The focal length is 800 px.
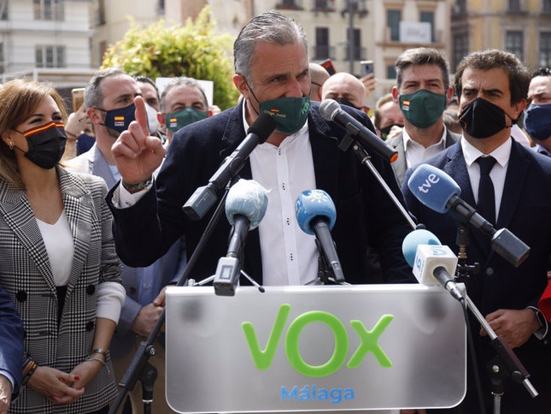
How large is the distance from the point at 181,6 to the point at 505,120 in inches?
628

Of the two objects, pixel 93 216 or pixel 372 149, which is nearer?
pixel 372 149

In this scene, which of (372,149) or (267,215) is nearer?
(372,149)

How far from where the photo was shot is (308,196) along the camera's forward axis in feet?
7.82

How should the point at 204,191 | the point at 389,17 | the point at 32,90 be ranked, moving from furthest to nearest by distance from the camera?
the point at 389,17, the point at 32,90, the point at 204,191

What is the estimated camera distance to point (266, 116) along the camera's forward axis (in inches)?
105

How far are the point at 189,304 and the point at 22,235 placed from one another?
1568mm

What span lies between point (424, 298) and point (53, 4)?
41.0 m

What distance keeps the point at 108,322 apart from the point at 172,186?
2.99ft

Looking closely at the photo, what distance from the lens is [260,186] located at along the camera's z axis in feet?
7.64

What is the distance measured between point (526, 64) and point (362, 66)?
3257 mm

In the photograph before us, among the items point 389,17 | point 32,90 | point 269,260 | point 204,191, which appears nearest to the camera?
point 204,191

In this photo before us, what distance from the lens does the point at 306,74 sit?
3173 millimetres

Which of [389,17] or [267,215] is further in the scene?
[389,17]

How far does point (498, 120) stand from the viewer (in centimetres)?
389

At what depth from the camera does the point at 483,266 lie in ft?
11.8

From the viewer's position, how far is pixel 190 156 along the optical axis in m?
3.33

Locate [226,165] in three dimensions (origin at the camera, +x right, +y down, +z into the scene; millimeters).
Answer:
(-147, -125, 2402)

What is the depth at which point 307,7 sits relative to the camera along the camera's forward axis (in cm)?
4470

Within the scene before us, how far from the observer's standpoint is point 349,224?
3259 millimetres

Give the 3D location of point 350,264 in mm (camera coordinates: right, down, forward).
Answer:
(309, 237, 3285)

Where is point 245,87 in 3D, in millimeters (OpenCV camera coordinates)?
(-124, -493, 3293)

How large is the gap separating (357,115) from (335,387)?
1289 millimetres
